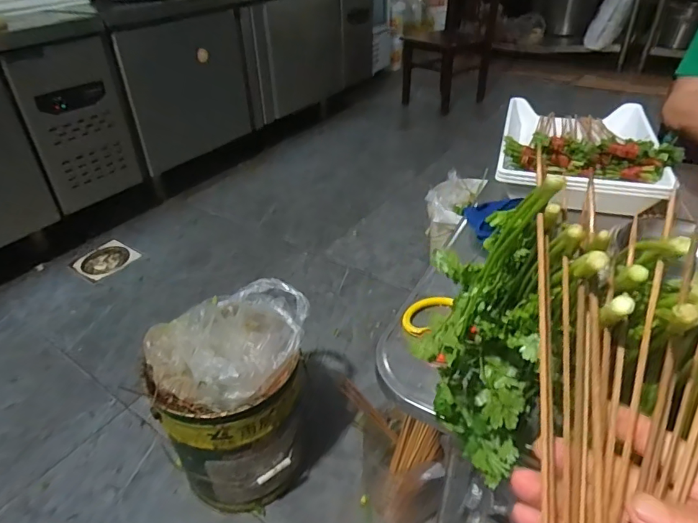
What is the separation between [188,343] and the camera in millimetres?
828

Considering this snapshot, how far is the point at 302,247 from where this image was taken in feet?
5.607

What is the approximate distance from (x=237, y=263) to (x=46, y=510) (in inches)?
34.52

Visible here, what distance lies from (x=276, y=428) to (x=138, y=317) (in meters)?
0.790

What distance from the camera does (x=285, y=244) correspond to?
1.707 meters

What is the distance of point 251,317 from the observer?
0.951m

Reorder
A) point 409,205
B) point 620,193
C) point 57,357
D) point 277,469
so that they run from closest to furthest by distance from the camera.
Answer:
point 620,193 → point 277,469 → point 57,357 → point 409,205

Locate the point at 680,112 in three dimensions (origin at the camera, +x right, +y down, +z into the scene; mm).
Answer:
(668, -302, 960)

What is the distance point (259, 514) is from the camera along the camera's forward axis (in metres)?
0.939

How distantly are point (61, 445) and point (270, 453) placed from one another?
1.815 feet

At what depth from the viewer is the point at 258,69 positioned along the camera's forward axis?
2158mm

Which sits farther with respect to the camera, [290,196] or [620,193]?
[290,196]

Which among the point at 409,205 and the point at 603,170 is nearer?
the point at 603,170

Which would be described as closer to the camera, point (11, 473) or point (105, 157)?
point (11, 473)

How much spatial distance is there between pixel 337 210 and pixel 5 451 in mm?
1373

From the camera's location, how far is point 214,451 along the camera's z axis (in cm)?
81.5

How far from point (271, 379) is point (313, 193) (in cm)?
130.7

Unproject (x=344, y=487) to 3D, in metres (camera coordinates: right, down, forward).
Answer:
(-0.011, 0.479, 0.998)

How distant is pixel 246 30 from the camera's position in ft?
6.577

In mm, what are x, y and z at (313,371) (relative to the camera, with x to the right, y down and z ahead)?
(-100, 304, 1290)

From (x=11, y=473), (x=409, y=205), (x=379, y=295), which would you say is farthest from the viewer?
(x=409, y=205)

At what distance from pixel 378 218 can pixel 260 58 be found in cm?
102.6

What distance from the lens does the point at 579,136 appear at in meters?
1.027
